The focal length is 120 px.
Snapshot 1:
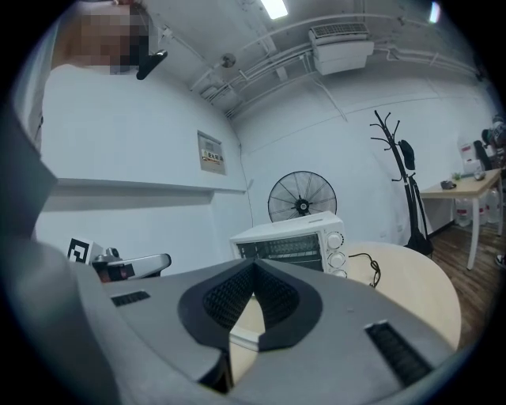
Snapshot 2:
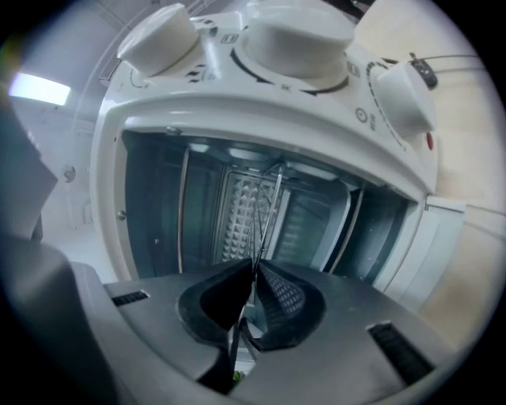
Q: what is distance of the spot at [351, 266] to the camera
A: The camera is 0.108 metres from the spot at [351, 266].
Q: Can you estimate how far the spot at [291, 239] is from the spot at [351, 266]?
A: Best guess: 0.168 metres.
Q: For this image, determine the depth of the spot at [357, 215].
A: I'd estimate 0.106 metres.
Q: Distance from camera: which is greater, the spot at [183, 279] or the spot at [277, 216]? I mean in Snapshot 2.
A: The spot at [277, 216] is the farther one.
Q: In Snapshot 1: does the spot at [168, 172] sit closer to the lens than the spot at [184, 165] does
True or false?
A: true
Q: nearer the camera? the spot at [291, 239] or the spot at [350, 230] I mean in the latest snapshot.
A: The spot at [350, 230] is closest.
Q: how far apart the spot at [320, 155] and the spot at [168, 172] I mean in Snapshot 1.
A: Straight line: 1.820 metres.
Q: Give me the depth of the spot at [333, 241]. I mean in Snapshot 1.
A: Approximately 0.294 metres.
